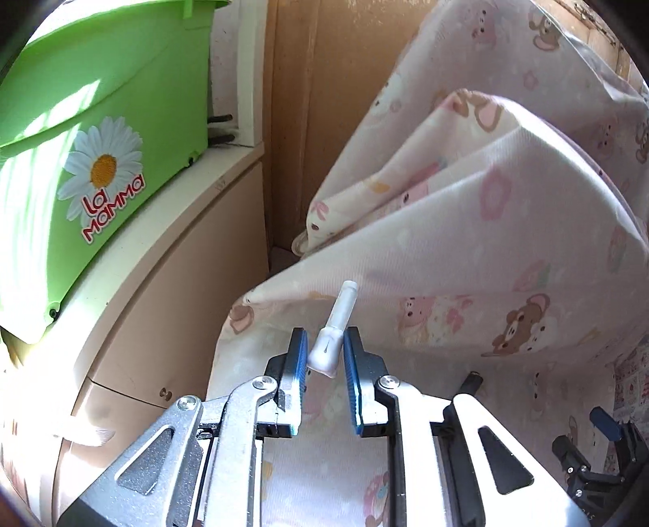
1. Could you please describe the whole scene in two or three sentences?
A two-fingered gripper with blue-edged tips reaches towards a small white tube with a cap, in front of pale pink fabric printed with cartoon animals. On the left, a bright green container with a daisy and lettering on it rests on a beige cabinet with a curved front. Sunlight falls across the left side, and there is a brown panel behind.
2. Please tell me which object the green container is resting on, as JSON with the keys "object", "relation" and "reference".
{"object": "green container", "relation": "on", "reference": "beige cabinet"}
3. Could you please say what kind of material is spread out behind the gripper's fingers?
Pale pink fabric with cartoon animals
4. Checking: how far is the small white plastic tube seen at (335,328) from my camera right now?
12.6 cm.
